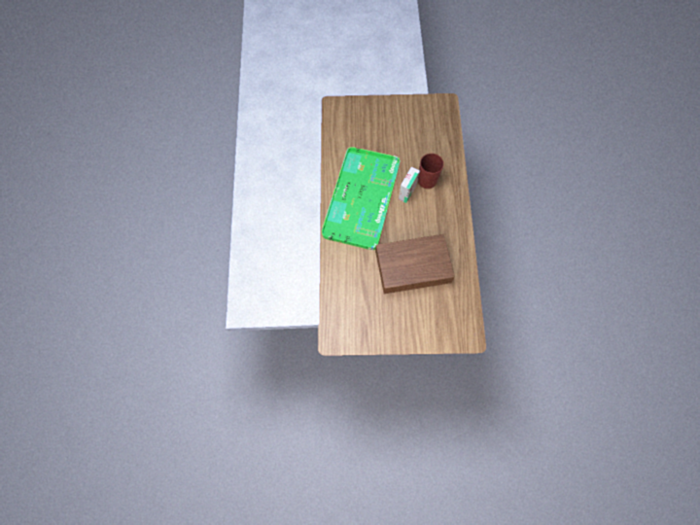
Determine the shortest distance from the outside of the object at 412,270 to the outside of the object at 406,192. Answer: 0.110 m
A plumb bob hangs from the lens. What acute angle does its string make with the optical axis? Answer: 21°
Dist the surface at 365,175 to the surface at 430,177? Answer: 0.166 m
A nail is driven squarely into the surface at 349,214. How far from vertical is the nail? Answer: 0°
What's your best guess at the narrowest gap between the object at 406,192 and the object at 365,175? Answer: 0.019 m
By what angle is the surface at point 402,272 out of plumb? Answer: 90°
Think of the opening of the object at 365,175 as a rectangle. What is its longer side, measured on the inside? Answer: 0.246 m
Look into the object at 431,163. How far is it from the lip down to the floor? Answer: 0.074 m
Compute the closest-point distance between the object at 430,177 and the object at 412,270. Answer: 0.137 m
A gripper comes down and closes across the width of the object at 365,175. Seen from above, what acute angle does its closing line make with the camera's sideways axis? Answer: 18°
